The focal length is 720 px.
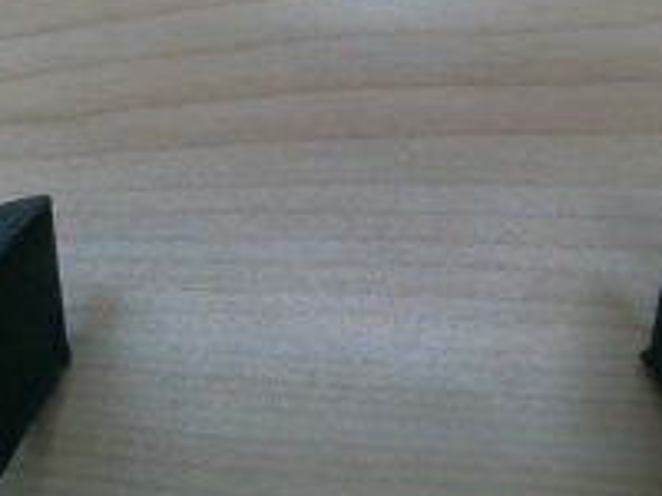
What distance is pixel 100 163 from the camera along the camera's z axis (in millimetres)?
115

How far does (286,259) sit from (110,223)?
28 mm

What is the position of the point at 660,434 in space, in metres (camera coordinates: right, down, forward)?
(0.045, 0.025, 0.102)

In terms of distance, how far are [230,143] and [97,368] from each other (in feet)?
0.14

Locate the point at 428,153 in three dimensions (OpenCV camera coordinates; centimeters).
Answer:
(1.6, -1.6, 11.9)

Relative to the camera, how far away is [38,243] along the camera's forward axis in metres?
0.08

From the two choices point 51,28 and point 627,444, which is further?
point 51,28

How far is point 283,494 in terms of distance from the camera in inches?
3.81

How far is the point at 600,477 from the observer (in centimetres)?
10.0

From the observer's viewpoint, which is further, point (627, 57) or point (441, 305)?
point (627, 57)

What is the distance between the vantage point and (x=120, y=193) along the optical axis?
11.3 centimetres

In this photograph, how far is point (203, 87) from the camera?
122 millimetres

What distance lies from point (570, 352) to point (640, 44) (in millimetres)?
61

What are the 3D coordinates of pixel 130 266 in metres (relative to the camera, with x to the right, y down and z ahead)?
(-0.030, 0.003, 0.108)

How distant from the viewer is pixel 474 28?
13.0 cm

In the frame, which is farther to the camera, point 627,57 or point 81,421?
point 627,57

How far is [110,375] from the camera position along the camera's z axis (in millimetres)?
102

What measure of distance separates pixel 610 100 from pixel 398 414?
0.217 ft

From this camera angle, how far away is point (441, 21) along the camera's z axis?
13.0cm

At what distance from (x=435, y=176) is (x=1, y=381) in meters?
0.07
